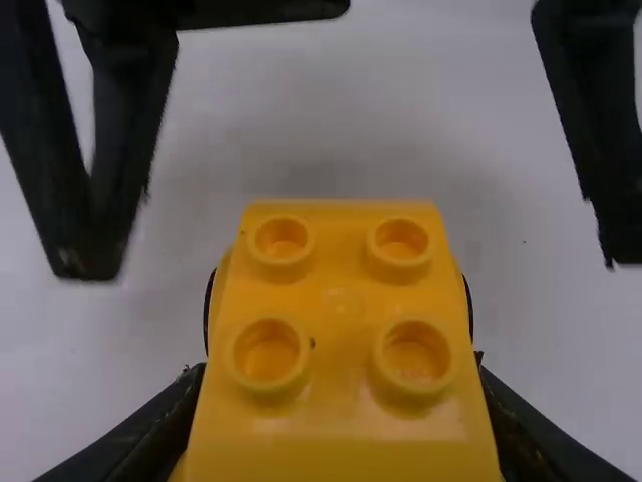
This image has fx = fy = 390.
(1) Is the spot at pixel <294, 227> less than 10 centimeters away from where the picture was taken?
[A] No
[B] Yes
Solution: [B] Yes
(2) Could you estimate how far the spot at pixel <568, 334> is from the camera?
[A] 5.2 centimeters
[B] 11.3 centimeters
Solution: [B] 11.3 centimeters
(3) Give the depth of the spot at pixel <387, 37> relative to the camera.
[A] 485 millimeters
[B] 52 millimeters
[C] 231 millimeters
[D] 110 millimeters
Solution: [C] 231 millimeters
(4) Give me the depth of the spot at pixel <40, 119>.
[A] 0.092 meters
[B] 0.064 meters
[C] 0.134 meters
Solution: [B] 0.064 meters
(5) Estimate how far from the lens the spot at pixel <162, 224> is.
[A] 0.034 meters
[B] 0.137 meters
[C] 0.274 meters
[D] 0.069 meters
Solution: [B] 0.137 meters
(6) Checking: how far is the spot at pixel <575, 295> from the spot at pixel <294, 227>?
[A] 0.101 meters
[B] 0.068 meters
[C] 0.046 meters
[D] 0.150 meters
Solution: [A] 0.101 meters
